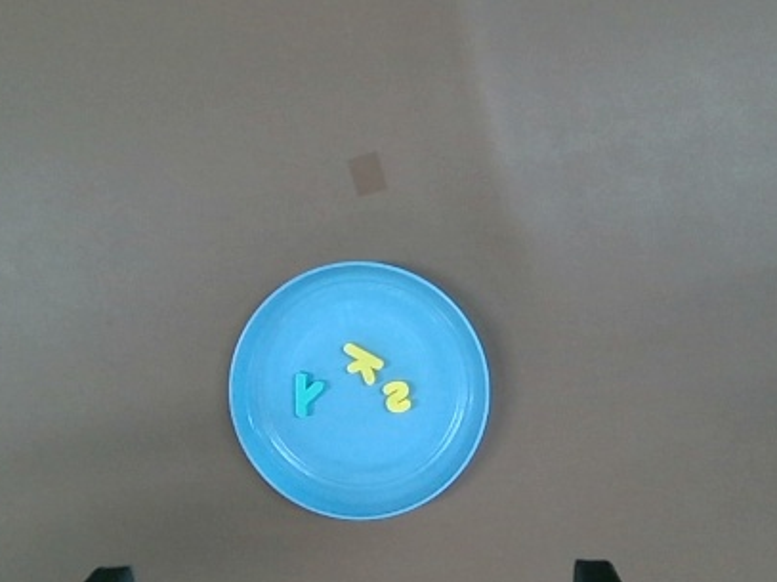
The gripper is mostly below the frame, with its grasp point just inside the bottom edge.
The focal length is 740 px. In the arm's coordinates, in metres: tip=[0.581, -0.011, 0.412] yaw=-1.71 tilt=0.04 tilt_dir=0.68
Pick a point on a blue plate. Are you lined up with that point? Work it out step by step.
Blue plate: pixel (361, 462)
Where the gripper would land: (409, 346)
Offset right in the image: about -0.039 m
Offset up in the image: about -0.091 m
Image right, in the arm's axes = (cos(yaw), sin(yaw)) = (cos(-1.71), sin(-1.71)) = (-0.139, -0.990)
Image up, in the arm's axes = (-sin(yaw), cos(yaw)) = (0.990, -0.139)
Move = offset right * image right + offset up * image up = -0.039 * (-0.139, -0.990) + (-0.091) * (0.990, -0.139) = (-0.085, 0.051) m
Target = tip + move = (0.581, -0.011) + (-0.085, 0.051) = (0.496, 0.040) m
Length of the move = sqrt((-0.085)^2 + 0.051^2) = 0.099 m
Lined up (within 0.02 m)? 0.099 >= 0.02, so no
